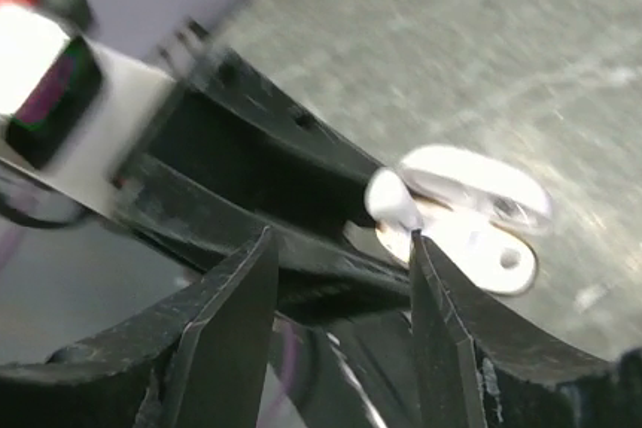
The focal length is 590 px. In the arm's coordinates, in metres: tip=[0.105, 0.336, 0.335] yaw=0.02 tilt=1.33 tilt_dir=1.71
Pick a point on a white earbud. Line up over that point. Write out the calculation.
White earbud: pixel (388, 200)
Going straight down, the gripper lands at: (552, 374)
Offset right in the image ~ -0.002 m
Offset up in the image ~ 0.027 m
Image right, in the arm's axes = (cos(yaw), sin(yaw)) = (cos(0.02), sin(0.02)) = (1.000, 0.020)
Image up, in the arm's axes = (-sin(yaw), cos(yaw)) = (-0.020, 1.000)
Move = offset right * image right + offset up * image up = -0.002 * (1.000, 0.020) + 0.027 * (-0.020, 1.000) = (-0.003, 0.027) m
Target = tip + move = (0.105, 0.336) + (-0.003, 0.027) = (0.102, 0.363) m
Length of the move = sqrt((-0.003)**2 + 0.027**2) = 0.027 m
Already lined up (within 0.02 m)? 0.027 >= 0.02, so no
